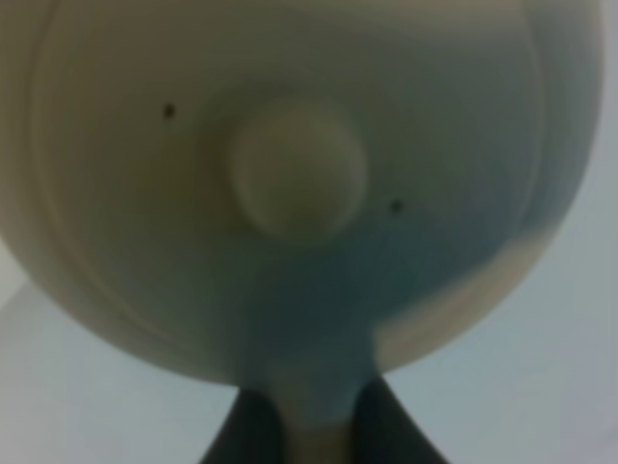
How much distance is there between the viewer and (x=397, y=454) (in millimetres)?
91

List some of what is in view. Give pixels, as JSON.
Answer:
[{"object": "teapot", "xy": [293, 121]}]

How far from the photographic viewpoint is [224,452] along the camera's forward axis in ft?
0.308

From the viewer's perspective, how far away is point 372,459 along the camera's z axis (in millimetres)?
93

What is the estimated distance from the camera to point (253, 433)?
0.097m
